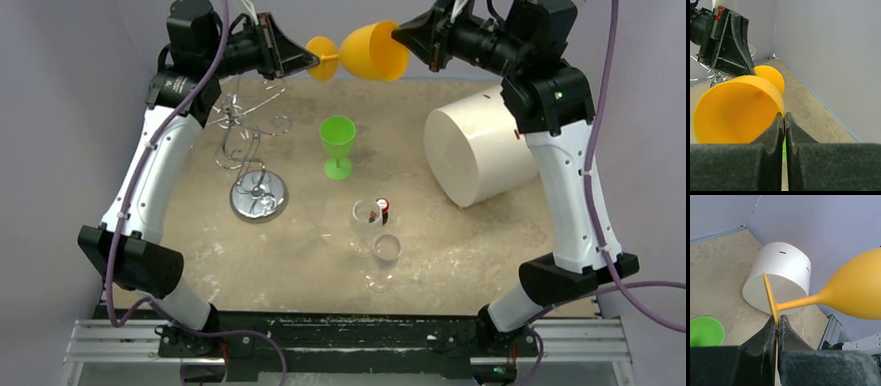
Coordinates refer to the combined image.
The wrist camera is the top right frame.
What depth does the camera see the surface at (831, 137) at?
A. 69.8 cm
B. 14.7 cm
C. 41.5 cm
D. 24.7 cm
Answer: A.
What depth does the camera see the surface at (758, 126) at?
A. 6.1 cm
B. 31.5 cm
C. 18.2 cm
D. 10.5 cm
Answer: C.
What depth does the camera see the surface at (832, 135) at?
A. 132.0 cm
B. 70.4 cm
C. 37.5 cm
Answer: B.
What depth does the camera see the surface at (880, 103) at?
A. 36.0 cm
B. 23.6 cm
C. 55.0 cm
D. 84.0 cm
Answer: C.
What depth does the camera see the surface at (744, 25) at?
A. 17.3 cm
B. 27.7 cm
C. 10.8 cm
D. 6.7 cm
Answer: B.
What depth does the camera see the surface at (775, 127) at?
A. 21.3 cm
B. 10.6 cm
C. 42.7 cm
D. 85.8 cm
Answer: B.
